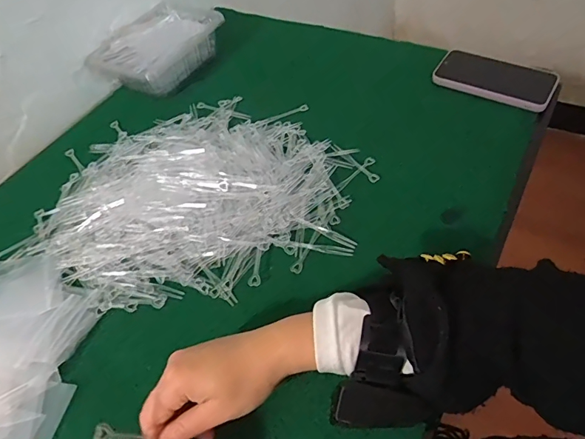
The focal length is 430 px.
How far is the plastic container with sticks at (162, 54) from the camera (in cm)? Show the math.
Opposite edges: (85, 65), (223, 17)
Physical size parallel to the image plane ≈ 22.5 cm
Size in pixels = √((223 - 85)² + (65 - 17)²) = 146 px
Distance = focal length · physical size / size in pixels = 430 · 22.5 / 146 = 66.3 cm
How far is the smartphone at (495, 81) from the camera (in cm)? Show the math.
Opposite edges: (439, 63), (553, 95)
Physical size parallel to the image plane ≈ 16.5 cm
Size in pixels = √((553 - 439)² + (95 - 63)²) = 118 px
Distance = focal length · physical size / size in pixels = 430 · 16.5 / 118 = 60.1 cm
